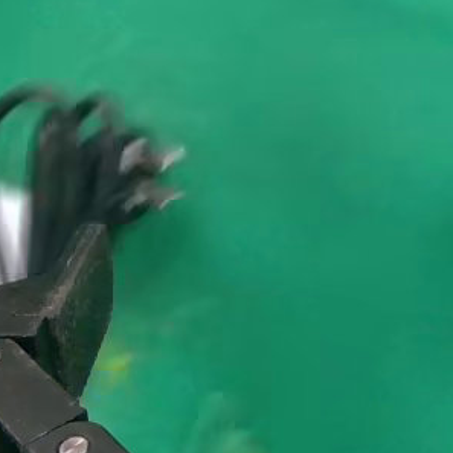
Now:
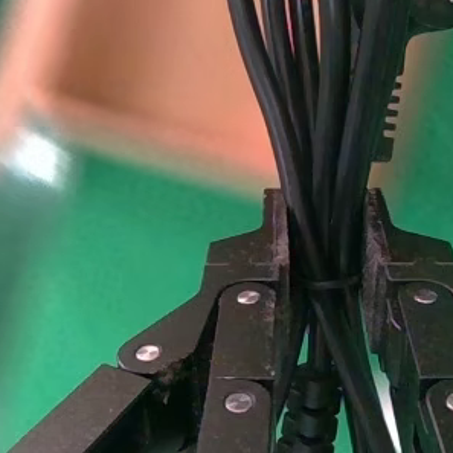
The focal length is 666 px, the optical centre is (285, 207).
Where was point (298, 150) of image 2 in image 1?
moved
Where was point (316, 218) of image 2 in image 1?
moved
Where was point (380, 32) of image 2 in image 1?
moved
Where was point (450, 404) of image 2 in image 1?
on the gripper
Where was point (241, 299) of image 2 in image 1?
on the gripper
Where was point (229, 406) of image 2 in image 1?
on the gripper
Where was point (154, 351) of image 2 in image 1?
on the gripper
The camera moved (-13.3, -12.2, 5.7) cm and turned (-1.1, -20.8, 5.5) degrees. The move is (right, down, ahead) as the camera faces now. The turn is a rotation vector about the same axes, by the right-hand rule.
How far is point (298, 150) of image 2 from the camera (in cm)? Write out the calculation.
Same point in image 1: it moved, so can't triangulate
Depth by eye: about 14.6 cm
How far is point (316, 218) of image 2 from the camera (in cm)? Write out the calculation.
Same point in image 1: it moved, so can't triangulate
Depth by eye: about 14.7 cm
